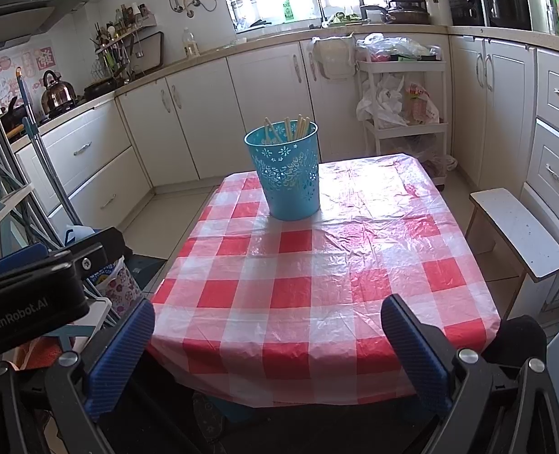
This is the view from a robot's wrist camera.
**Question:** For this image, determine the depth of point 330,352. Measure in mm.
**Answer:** 294 mm

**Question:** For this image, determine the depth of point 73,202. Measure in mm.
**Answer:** 1097 mm

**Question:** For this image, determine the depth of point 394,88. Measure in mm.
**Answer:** 1018 mm

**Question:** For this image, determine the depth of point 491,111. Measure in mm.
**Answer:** 812 mm

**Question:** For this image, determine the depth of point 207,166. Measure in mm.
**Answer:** 1610 mm

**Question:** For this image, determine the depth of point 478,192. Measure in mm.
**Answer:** 714 mm

